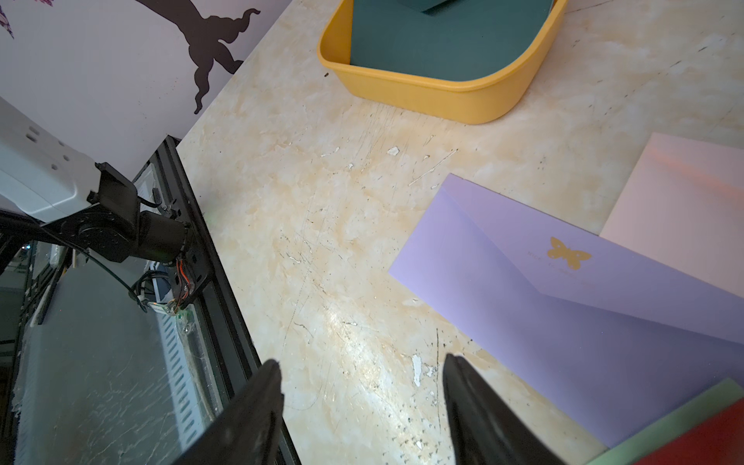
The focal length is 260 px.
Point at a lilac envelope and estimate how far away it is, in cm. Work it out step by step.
Location: (564, 314)
Edges: (539, 392), (604, 239)
Span in the image = sqrt((604 - 539)^2 + (392 - 239)^2) = 166 px
Real span: about 11.2 cm
Distance = focal length * real span / span in the image = 260 * 11.2 / 166 = 17.5 cm
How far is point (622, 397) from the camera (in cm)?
16.1
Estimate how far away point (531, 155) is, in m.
0.23
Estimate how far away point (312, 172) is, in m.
0.35
